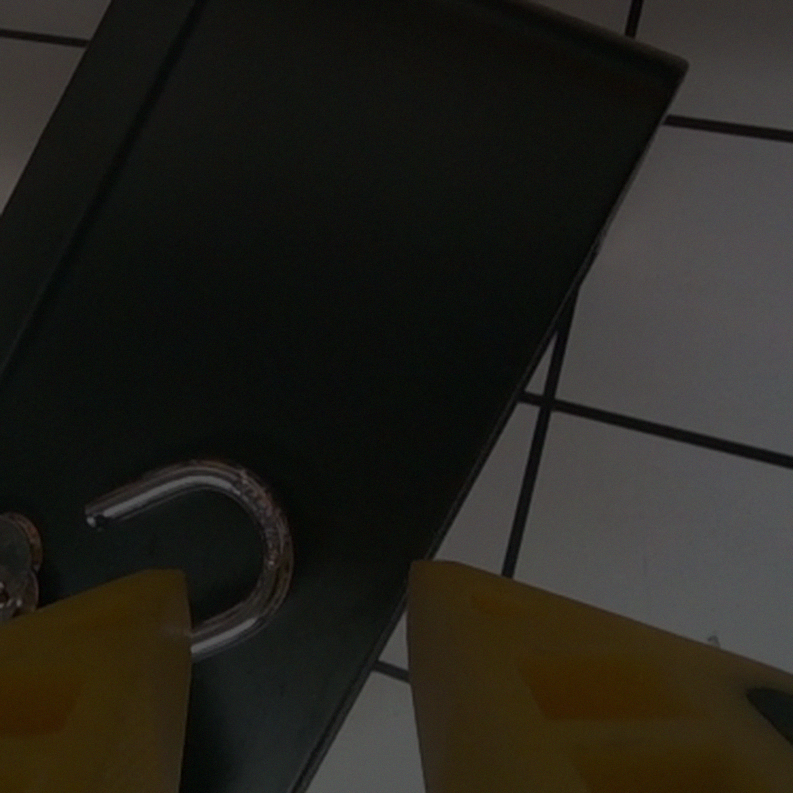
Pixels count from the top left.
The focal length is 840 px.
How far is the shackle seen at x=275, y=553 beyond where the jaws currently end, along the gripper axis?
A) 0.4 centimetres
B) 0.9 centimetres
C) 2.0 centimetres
C
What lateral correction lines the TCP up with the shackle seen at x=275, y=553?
0.2 centimetres left
